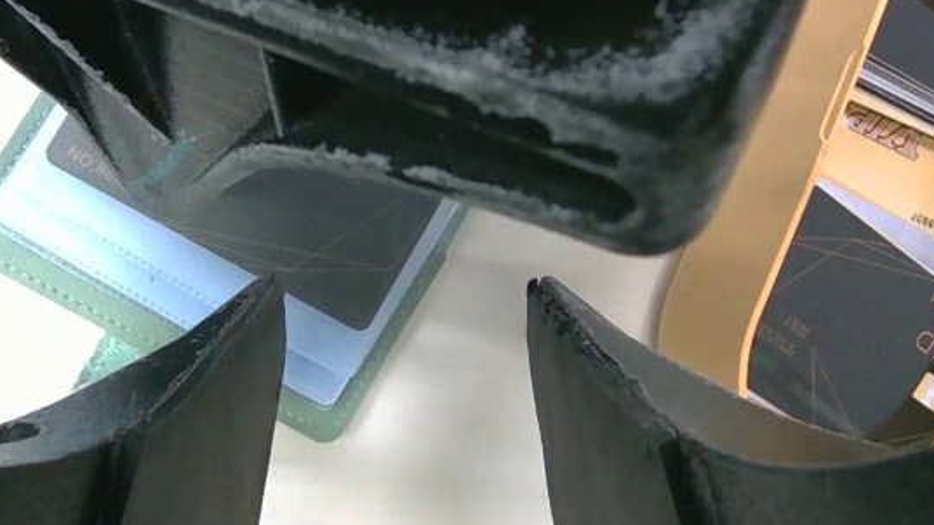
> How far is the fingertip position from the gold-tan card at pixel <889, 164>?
161mm.
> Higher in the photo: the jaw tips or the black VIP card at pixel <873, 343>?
The jaw tips.
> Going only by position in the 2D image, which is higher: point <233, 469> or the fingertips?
The fingertips.
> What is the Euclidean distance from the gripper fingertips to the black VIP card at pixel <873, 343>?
142mm.
